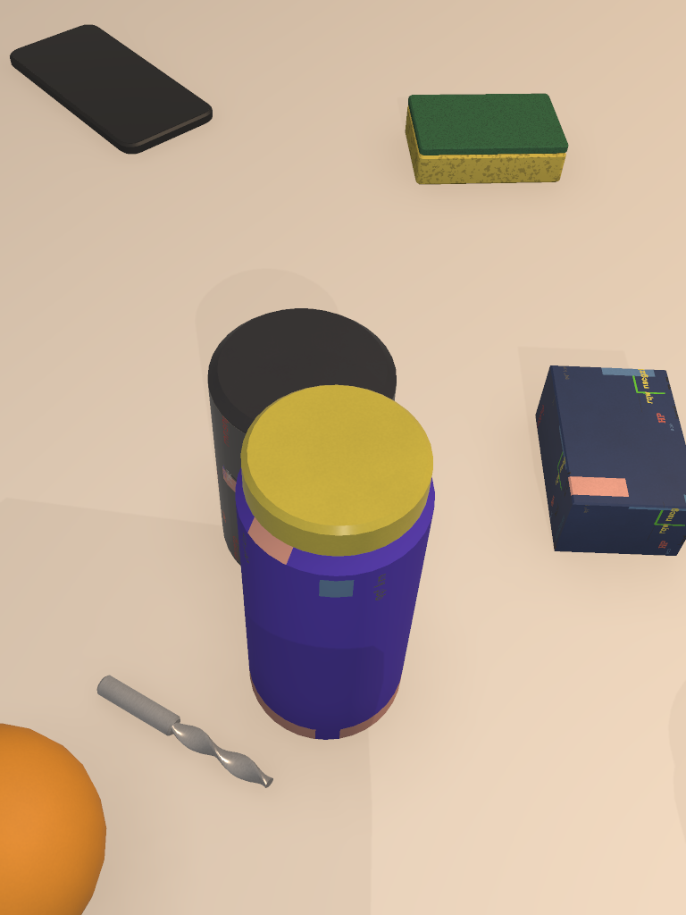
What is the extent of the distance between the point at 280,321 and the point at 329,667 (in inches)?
5.51

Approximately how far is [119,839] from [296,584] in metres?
0.145

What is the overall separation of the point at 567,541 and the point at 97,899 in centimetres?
25.0

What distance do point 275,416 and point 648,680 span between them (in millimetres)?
221

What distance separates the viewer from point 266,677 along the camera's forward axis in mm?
365

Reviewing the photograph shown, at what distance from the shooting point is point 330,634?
318 mm

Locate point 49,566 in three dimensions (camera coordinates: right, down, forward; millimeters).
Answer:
(-134, 50, 439)

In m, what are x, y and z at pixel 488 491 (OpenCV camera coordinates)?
(0.072, 0.017, 0.476)

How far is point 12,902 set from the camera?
0.292 metres

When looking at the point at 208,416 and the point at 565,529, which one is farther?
the point at 208,416

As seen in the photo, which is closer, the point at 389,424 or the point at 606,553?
the point at 389,424

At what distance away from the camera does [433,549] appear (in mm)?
453

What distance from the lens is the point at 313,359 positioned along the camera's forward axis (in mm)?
375

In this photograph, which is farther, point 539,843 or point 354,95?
point 354,95

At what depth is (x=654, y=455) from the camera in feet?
1.453

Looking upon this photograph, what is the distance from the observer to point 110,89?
2.210ft

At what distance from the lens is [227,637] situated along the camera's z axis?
0.420m
